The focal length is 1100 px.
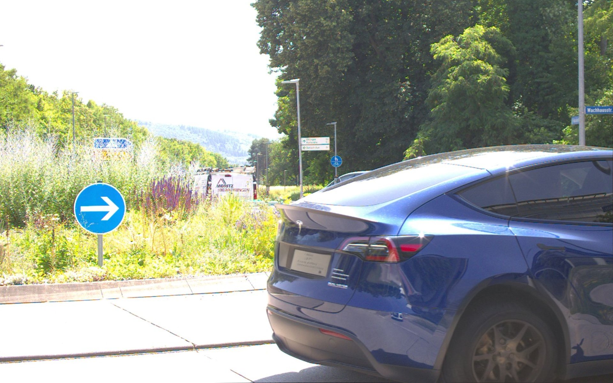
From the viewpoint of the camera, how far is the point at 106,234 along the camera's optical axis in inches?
501

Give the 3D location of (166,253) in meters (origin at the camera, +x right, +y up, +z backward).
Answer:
(-1.76, -0.77, -13.79)

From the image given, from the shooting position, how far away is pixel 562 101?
57751 mm

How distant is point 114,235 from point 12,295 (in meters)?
1.89

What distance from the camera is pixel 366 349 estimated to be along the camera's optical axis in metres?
6.06

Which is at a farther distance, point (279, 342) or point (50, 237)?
point (50, 237)

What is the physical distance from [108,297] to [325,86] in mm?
47560

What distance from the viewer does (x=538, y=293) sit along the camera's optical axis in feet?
21.2

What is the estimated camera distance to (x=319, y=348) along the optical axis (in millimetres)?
6146

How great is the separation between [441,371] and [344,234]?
0.95m

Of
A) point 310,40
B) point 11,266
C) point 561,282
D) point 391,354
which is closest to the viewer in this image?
point 391,354

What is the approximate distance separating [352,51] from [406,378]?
51.3m

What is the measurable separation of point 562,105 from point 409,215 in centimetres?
5288

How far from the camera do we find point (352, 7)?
56675 mm

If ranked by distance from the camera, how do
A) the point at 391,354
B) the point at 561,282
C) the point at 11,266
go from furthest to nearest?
the point at 11,266
the point at 561,282
the point at 391,354

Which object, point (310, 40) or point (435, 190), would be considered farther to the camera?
point (310, 40)

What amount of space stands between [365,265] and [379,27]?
55.3 meters

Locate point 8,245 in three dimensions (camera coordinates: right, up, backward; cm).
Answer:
(-380, -68, -1396)

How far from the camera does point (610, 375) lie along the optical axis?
676 centimetres

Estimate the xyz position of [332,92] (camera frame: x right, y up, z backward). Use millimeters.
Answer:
(1377, 5255, -58220)

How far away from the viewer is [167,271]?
40.1ft

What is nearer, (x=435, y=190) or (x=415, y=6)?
(x=435, y=190)

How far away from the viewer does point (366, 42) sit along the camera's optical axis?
59719 millimetres
